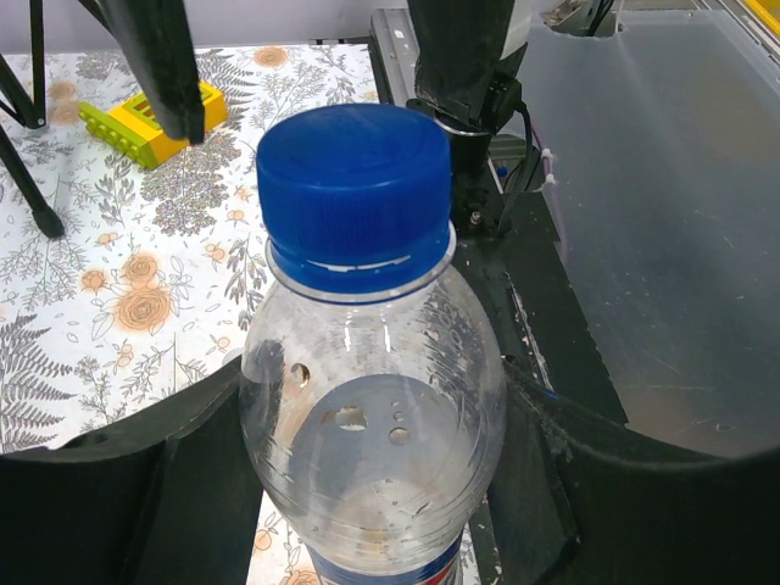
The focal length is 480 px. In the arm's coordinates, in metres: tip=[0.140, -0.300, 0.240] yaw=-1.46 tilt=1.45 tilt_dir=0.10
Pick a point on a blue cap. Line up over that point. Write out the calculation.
Blue cap: pixel (354, 177)
Where the gripper would land: (376, 354)
Error right in the picture ≈ -0.006 m
Error up in the picture ≈ -0.018 m, after correcting for the viewing angle (in raw pixels, the point is above the landing spot)
Picture right, in the arm's axes = (cos(yaw), sin(yaw)) = (cos(-1.46), sin(-1.46)) = (0.111, -0.994)
Picture up, in the arm's axes = (-sin(yaw), cos(yaw)) = (0.994, 0.111)
Move = error right × picture right + error up × picture up = -0.006 × (0.111, -0.994) + (-0.018) × (0.994, 0.111) = (-0.019, 0.004) m
New position = tip + move = (0.140, -0.300) + (-0.019, 0.004) = (0.121, -0.296) m
Length of the move = √((-0.019)² + 0.004²) = 0.019 m
Lined up to begin with (within 0.02 m)? 0.019 < 0.02, so yes
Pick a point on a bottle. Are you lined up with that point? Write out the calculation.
Bottle: pixel (374, 401)
Where the gripper would land: (376, 354)
Error right in the picture ≈ -0.002 m
Error up in the picture ≈ -0.035 m
Picture right, in the arm's axes = (cos(yaw), sin(yaw)) = (cos(-1.46), sin(-1.46)) = (0.111, -0.994)
Picture up, in the arm's axes = (-sin(yaw), cos(yaw)) = (0.994, 0.111)
Move = error right × picture right + error up × picture up = -0.002 × (0.111, -0.994) + (-0.035) × (0.994, 0.111) = (-0.035, -0.002) m
New position = tip + move = (0.140, -0.300) + (-0.035, -0.002) = (0.105, -0.302) m
Length of the move = √((-0.035)² + (-0.002)²) = 0.035 m
Lined up (within 0.02 m)? 0.035 ≥ 0.02, so no
